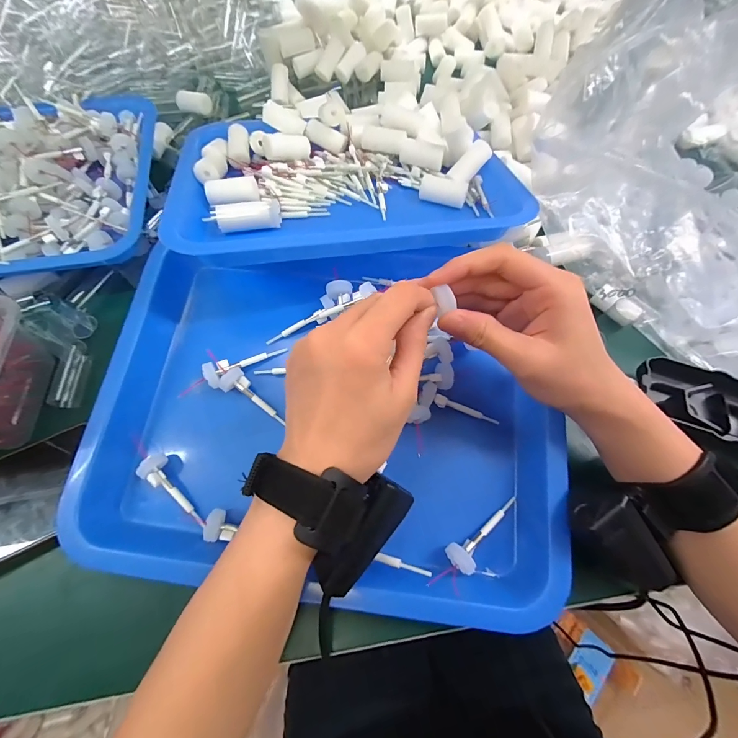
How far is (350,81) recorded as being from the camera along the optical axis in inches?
17.31

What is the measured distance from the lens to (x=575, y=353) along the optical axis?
0.19 m

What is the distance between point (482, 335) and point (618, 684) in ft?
3.35

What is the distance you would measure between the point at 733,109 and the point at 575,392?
488mm

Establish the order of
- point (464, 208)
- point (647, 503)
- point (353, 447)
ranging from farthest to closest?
1. point (464, 208)
2. point (647, 503)
3. point (353, 447)

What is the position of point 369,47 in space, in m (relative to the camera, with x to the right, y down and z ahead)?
(0.001, -0.387, 0.428)

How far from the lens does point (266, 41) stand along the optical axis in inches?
16.38

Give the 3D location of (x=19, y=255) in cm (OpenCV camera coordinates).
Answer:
(-30.7, -9.9, 31.2)

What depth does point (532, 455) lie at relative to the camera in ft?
0.86

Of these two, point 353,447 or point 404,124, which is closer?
point 353,447

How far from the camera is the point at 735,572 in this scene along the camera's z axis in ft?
0.67

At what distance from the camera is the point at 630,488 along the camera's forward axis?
0.22m

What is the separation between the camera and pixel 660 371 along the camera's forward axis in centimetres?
28.5

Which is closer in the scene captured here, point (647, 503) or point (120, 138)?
point (647, 503)

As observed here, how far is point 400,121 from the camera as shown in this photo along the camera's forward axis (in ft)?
1.14

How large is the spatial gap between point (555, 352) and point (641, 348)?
0.581ft

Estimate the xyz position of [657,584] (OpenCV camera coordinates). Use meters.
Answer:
(0.175, 0.131, 0.215)

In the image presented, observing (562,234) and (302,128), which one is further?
(302,128)

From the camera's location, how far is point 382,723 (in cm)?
35.1

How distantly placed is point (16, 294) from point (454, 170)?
412 mm

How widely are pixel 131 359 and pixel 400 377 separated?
21.9cm

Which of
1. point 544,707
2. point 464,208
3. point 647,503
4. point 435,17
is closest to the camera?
point 647,503

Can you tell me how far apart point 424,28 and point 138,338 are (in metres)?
0.54
